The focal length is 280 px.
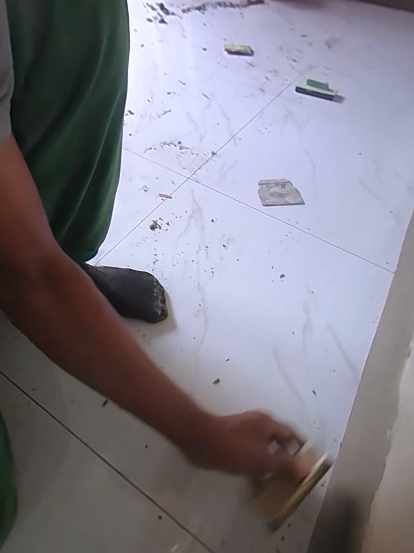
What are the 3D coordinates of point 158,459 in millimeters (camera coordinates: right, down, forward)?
(-71, 268, 411)

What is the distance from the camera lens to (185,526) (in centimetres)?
37.4

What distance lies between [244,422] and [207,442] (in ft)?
0.167

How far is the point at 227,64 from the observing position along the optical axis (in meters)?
1.224

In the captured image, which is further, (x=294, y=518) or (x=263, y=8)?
(x=263, y=8)

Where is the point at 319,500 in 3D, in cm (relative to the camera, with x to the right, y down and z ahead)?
(16.2, 32.2, 40.5)

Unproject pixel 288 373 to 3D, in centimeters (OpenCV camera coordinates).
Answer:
(14.5, 17.2, 49.8)

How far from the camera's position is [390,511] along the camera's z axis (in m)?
0.278

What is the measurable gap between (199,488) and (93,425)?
0.601 feet

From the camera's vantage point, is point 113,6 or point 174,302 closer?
point 113,6

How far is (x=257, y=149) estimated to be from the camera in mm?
932

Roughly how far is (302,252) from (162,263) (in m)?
0.321

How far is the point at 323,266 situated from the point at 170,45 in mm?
1285

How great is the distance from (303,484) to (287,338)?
0.817ft

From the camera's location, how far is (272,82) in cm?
110.9

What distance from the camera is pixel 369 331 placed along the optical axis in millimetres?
557

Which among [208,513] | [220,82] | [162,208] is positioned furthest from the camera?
[220,82]

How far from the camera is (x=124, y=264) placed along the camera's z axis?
605mm

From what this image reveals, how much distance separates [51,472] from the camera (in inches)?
15.52

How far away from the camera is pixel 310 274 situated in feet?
2.018

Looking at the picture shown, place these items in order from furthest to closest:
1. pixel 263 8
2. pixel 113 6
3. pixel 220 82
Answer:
pixel 263 8 → pixel 220 82 → pixel 113 6

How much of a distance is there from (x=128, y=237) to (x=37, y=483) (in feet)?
1.495
